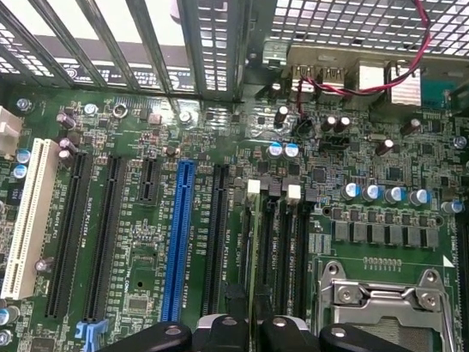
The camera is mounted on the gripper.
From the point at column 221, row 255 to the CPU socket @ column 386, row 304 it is 9.3 centimetres.
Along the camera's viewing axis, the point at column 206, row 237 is 19.4 centimetres out.
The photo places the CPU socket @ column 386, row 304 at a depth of 18.3 centimetres.
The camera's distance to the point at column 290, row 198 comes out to 18.1 centimetres.
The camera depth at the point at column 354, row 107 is 20.8 centimetres.
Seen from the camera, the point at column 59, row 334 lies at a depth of 18.1 centimetres.
